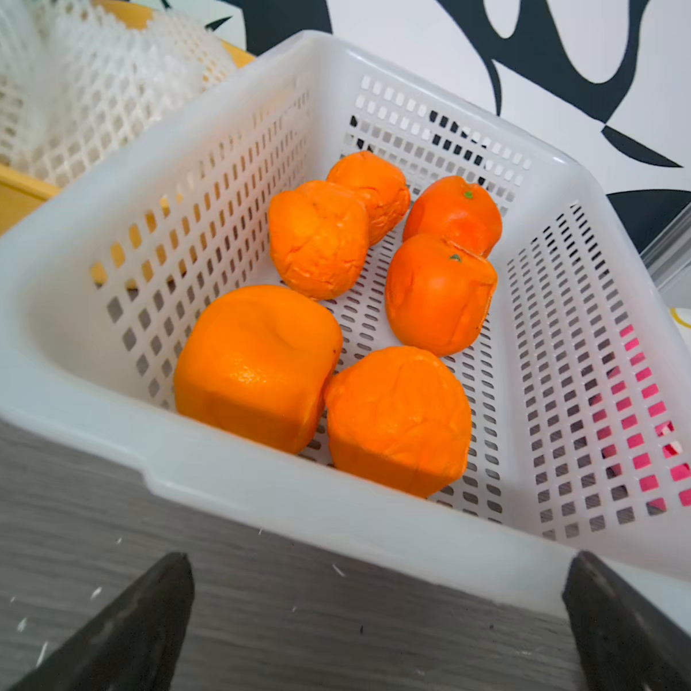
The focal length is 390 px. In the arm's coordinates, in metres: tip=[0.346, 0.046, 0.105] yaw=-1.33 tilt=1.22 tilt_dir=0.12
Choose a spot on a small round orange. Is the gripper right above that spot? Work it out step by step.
Small round orange: at (318, 221)
Spot straight below the gripper: (387, 569)
Gap right in the image ~ -0.033 m
Gap up in the image ~ 0.183 m
Image right, in the arm's axes = (cos(yaw), sin(yaw)) = (cos(-1.33), sin(-1.33)) = (0.238, -0.971)
Image up, in the arm's axes = (-sin(yaw), cos(yaw)) = (0.971, 0.238)
Move = gap right * image right + gap up * image up = -0.033 * (0.238, -0.971) + 0.183 * (0.971, 0.238) = (0.170, 0.076) m
Target = tip + move = (0.346, 0.046) + (0.170, 0.076) = (0.516, 0.122) m
Distance to move = sqrt(0.170**2 + 0.076**2) = 0.186 m
Lined up (within 0.02 m)? 0.186 >= 0.02, so no
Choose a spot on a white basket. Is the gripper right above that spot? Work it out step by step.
White basket: at (579, 378)
Spot straight below the gripper: (387, 569)
Gap right in the image ~ 0.137 m
Gap up in the image ~ 0.122 m
Image right, in the arm's axes = (cos(yaw), sin(yaw)) = (cos(-1.33), sin(-1.33)) = (0.238, -0.971)
Image up, in the arm's axes = (-sin(yaw), cos(yaw)) = (0.971, 0.238)
Move = gap right * image right + gap up * image up = 0.137 * (0.238, -0.971) + 0.122 * (0.971, 0.238) = (0.151, -0.104) m
Target = tip + move = (0.346, 0.046) + (0.151, -0.104) = (0.497, -0.058) m
Distance to move = sqrt(0.151**2 + (-0.104)**2) = 0.183 m
Lined up (within 0.02 m)? 0.183 >= 0.02, so no
